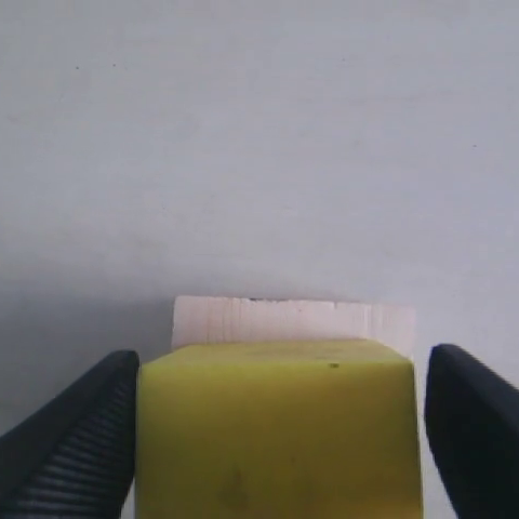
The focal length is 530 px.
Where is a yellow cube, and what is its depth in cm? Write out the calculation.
Location: (266, 429)
Edges: (137, 429), (416, 429)
Size in pixels = 416 − 137 = 279 px
Physical size ≈ 5.3 cm
Depth = focal length × physical size ÷ size in pixels = 530 × 5.3 ÷ 279 = 10.1 cm
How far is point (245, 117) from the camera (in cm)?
26.9
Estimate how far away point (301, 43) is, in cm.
27.3
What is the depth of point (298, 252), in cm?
25.9
